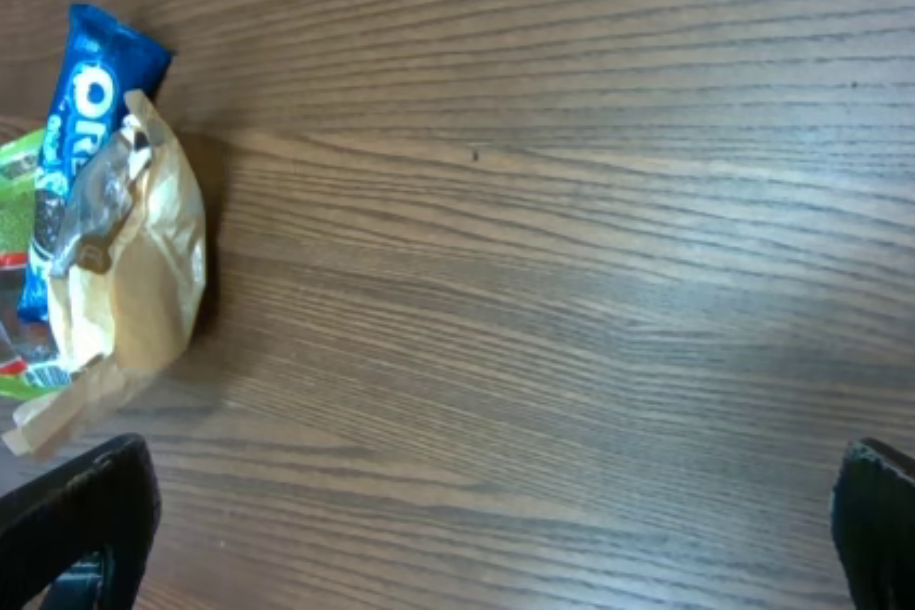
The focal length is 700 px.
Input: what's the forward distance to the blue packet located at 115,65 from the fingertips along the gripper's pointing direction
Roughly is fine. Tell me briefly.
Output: Roughly 346 millimetres ahead of the tips.
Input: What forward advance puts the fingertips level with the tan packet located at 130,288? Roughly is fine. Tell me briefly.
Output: Approx. 244 millimetres.
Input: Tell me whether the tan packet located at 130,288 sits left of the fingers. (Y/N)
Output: Y
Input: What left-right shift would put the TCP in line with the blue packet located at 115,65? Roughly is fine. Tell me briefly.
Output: Maybe 228 millimetres to the left.
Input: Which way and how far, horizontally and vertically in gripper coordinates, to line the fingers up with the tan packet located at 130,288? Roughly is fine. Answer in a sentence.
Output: It's 190 millimetres to the left and 115 millimetres down in the gripper's frame.
